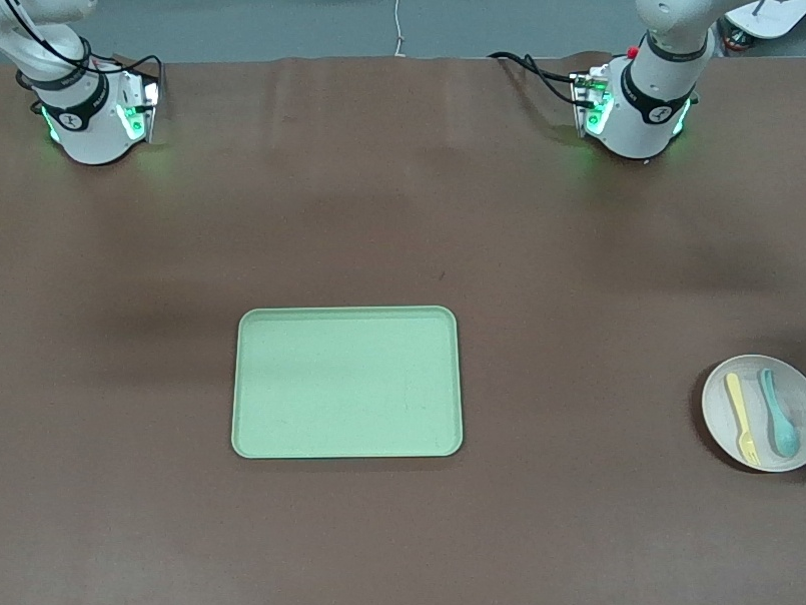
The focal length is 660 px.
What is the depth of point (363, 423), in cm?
110.4
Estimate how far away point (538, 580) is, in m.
1.015
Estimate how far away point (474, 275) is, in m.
1.203
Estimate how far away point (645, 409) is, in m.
1.108
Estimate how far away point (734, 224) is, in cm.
123.0
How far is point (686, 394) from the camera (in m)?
1.114
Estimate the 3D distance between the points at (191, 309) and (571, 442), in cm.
69.9
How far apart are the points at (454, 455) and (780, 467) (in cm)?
52.0
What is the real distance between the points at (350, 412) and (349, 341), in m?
0.130
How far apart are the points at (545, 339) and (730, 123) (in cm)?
61.8
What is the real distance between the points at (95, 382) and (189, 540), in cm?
32.7
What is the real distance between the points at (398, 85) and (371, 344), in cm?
56.9
